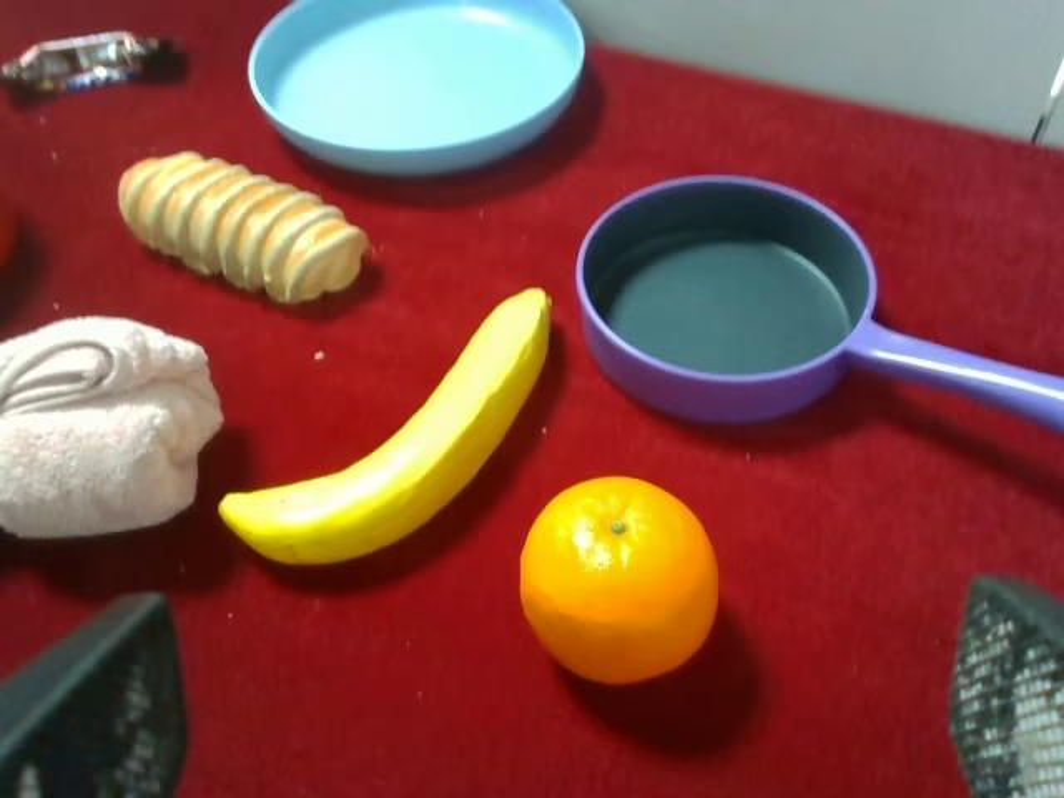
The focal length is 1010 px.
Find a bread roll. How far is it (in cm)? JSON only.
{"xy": [241, 225], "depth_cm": 52.7}
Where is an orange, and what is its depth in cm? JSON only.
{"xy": [619, 561], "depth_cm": 35.9}
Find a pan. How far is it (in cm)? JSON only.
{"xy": [725, 286], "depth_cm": 53.6}
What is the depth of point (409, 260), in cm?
56.0
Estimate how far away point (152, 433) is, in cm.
40.5
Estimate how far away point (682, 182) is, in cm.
53.9
